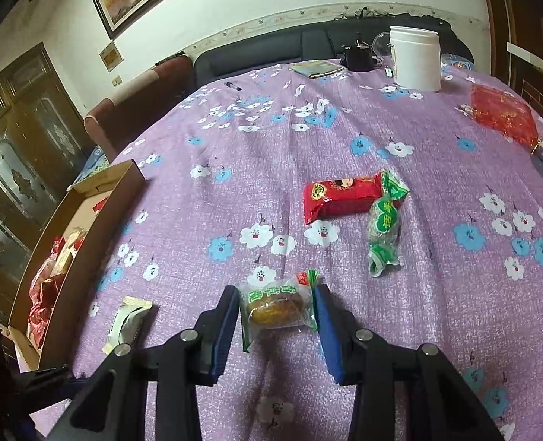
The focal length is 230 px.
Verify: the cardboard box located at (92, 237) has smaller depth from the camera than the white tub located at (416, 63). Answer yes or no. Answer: Yes.
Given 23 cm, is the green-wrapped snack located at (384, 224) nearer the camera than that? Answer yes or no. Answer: Yes.
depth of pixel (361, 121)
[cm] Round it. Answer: 23 cm.
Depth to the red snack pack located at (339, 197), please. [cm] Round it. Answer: 15 cm.
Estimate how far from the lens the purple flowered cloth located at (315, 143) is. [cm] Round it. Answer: 22 cm.
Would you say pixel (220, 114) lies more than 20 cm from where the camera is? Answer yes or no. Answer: Yes.
